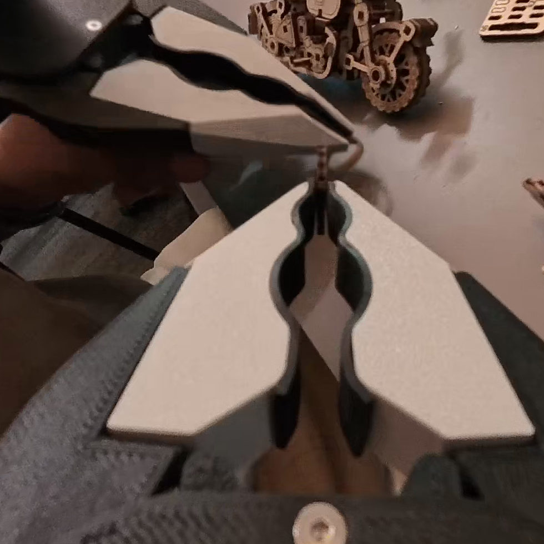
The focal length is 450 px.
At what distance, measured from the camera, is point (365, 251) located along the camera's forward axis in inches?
3.90

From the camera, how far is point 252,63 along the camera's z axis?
184mm

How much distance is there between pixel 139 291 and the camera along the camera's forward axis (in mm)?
311

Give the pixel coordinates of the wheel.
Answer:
[321, 166]

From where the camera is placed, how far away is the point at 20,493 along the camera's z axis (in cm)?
6.5

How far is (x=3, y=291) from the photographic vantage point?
26.5cm

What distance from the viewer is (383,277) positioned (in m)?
0.092

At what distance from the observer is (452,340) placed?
0.252 feet

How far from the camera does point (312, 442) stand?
0.547 ft
